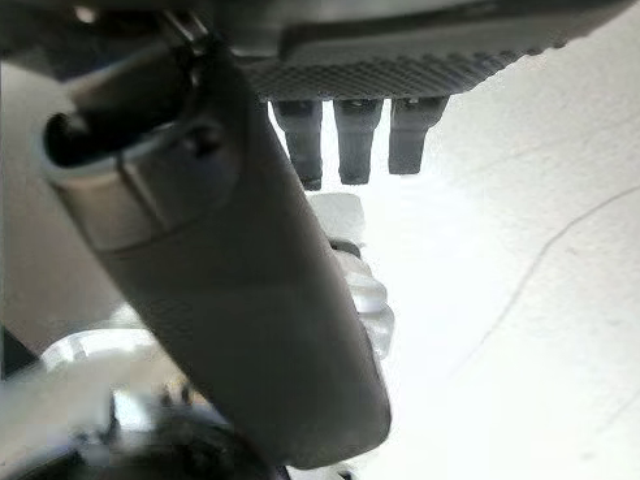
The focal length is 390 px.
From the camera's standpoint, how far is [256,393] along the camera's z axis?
0.09 m

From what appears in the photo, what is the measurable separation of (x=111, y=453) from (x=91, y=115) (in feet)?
0.39

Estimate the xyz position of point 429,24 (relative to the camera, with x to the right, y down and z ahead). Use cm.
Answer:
(1.5, -2.9, 5.4)

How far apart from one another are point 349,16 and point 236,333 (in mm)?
54

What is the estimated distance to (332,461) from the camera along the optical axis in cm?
12.1

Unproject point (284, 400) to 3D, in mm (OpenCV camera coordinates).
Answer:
(-8, 36, 89)

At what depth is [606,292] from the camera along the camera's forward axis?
0.61 m

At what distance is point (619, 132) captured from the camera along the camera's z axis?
0.59m

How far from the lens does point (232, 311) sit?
69 mm

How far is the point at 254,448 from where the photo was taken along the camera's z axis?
0.408 feet

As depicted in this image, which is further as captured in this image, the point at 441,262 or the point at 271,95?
the point at 441,262

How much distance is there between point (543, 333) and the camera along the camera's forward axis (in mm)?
637

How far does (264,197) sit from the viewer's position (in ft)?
0.20

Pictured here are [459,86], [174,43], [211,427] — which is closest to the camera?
[174,43]

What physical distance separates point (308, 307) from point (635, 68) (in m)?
0.72

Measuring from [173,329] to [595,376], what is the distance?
0.76m

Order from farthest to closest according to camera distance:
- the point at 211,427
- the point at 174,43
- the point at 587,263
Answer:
1. the point at 587,263
2. the point at 211,427
3. the point at 174,43

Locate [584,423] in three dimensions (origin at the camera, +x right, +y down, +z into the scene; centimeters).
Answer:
(43.5, 30.1, 64.5)

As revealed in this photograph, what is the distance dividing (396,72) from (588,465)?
2.727 ft

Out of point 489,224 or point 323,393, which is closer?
point 323,393

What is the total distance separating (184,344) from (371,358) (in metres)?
0.05

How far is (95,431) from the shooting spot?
0.465 ft

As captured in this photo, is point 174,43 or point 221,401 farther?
point 221,401
